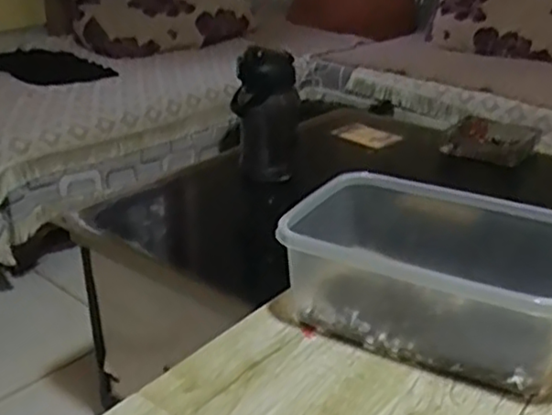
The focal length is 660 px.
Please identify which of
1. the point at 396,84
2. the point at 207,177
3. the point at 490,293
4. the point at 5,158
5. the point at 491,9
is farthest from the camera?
the point at 491,9

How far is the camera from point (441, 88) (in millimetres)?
1760

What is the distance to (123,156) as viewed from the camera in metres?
1.577

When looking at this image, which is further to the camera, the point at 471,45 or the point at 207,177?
the point at 471,45

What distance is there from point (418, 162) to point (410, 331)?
27.96 inches

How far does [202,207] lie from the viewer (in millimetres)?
1148

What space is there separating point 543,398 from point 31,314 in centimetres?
127.6

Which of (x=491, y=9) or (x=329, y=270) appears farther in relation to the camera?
(x=491, y=9)

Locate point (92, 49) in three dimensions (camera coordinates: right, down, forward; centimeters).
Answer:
(-54.3, -46.5, 196.9)

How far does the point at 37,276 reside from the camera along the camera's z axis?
152.9 cm

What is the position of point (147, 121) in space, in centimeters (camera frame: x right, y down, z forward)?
(-31.4, -21.1, 163.5)

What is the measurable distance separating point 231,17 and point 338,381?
6.191 feet

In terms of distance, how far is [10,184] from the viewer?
4.452 ft

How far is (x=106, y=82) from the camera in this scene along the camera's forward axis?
173.3 centimetres

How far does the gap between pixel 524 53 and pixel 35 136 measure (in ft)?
4.647

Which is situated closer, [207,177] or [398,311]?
[398,311]

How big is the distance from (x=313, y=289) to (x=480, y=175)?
713 millimetres

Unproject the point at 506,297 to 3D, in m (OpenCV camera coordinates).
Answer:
(0.164, 0.064, 0.469)

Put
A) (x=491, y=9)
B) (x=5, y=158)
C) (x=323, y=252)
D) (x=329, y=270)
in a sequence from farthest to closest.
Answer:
(x=491, y=9) > (x=5, y=158) > (x=329, y=270) > (x=323, y=252)

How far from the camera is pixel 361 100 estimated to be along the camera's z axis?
1.893 m

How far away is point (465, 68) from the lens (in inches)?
79.87

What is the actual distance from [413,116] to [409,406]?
1416 mm

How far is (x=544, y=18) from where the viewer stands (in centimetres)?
197.9
